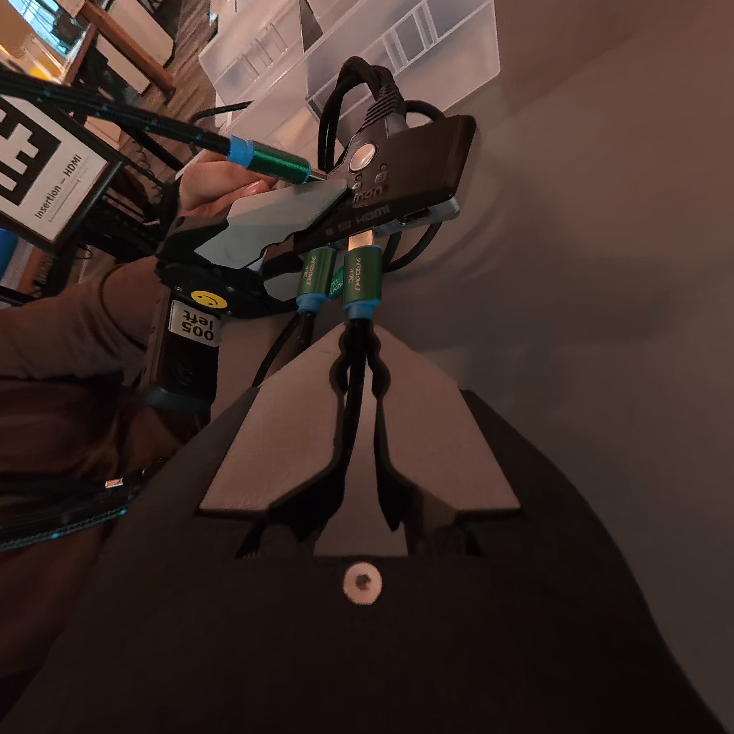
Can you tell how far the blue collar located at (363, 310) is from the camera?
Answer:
14.1cm
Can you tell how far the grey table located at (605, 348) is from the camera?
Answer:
16.9cm
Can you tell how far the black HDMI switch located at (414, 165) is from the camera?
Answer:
13.0cm
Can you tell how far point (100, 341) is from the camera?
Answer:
39.5cm
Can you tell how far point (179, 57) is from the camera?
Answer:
418.2cm
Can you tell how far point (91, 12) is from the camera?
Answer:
319.0cm
